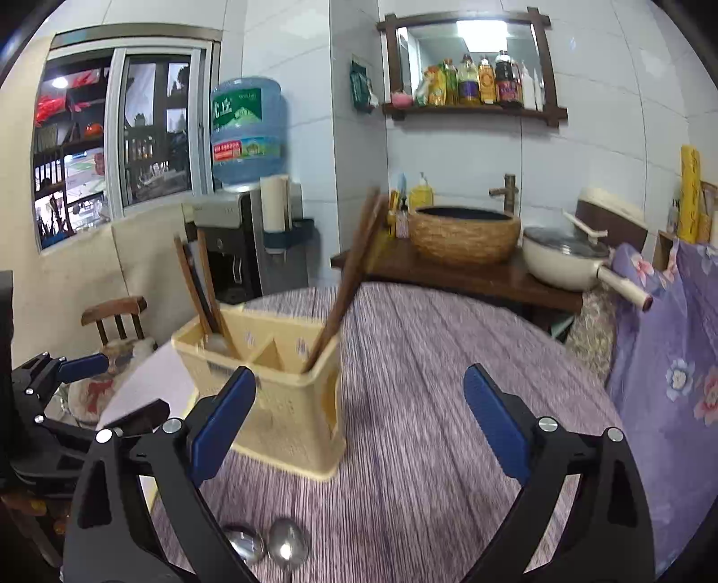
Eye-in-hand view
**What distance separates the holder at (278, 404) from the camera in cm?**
~18.2 centimetres

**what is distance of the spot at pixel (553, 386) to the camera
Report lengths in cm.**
~31.5 centimetres

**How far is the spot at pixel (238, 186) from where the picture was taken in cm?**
~82.5 centimetres

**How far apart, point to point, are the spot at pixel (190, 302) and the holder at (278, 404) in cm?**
~100.1 centimetres

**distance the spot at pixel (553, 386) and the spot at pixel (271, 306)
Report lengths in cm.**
~55.9 centimetres

